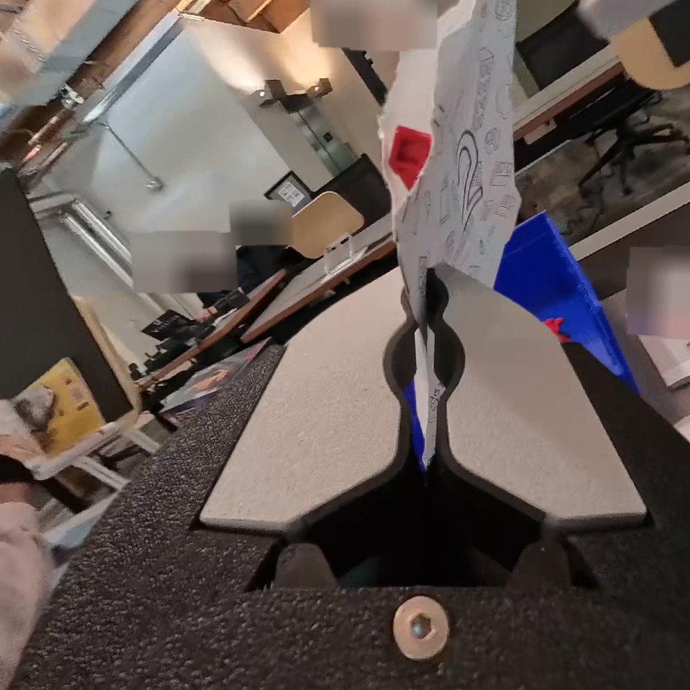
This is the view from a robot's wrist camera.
* **the blue plastic bin at 548,280 depth from viewpoint:** 56.8 centimeters
* **point 504,506 observed depth:** 6.6 centimeters
* **distance from camera to point 319,378:** 9.1 centimeters
* **the small red plastic brick at 410,152/point 593,249 farther from lens:** Point 593,249
* **point 453,419 z distance from camera:** 7.9 centimeters
